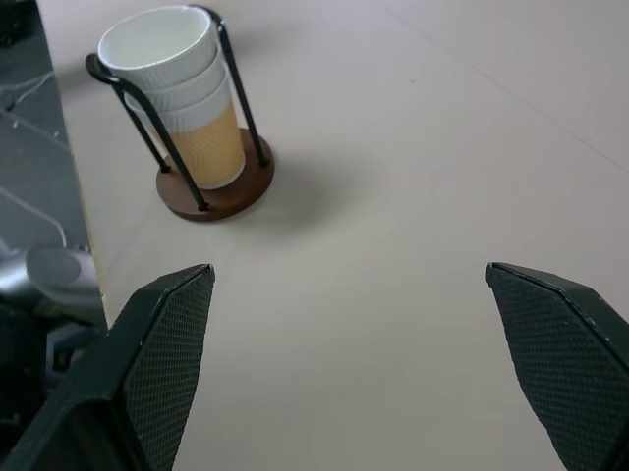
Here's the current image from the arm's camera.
**Less than 200 mm from the camera: is that where point (525, 106) is? True or false?**
False

**Based on this photo, what's the distance between point (150, 19) and point (596, 154)? [millimeters]**
Roughly 333 mm

**what is the distance from camera to point (94, 158) minus the distance to point (339, 206)
[millimeters]**
Roughly 68 mm

**Find the distance between point (596, 154) and the camera. [millimeters]**
Roughly 295 mm

